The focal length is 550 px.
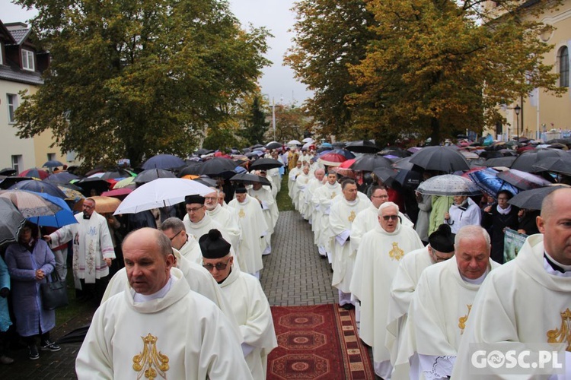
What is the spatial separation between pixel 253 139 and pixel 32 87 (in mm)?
33022

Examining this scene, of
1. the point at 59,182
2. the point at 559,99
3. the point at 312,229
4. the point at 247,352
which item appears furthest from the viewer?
the point at 559,99

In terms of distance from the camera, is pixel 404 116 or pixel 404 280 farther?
pixel 404 116

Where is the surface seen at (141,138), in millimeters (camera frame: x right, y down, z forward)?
(-5343, -1903, 20219)

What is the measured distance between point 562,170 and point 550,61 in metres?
32.5

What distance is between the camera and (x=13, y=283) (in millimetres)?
7043

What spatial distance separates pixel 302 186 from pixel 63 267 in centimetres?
1075

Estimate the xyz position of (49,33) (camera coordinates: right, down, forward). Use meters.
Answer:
(-8.91, -5.90, 20.58)

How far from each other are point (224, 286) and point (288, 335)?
3.08m

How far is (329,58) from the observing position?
83.5ft

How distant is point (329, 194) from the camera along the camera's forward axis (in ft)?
43.2

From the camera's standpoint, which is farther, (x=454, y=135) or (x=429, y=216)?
(x=454, y=135)

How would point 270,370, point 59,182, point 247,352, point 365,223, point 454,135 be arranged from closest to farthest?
point 247,352, point 270,370, point 365,223, point 59,182, point 454,135

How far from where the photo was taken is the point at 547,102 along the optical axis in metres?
36.7

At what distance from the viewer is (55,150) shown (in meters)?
33.1

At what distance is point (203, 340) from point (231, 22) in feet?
83.0

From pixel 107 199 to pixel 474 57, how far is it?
10662 millimetres

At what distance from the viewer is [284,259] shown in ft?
42.3

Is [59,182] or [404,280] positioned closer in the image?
[404,280]

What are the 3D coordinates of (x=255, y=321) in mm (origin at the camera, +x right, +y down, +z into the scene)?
(-259, 1136, 4695)

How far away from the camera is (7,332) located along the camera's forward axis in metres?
7.33

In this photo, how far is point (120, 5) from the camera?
18.7m

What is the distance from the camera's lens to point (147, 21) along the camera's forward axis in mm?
19781
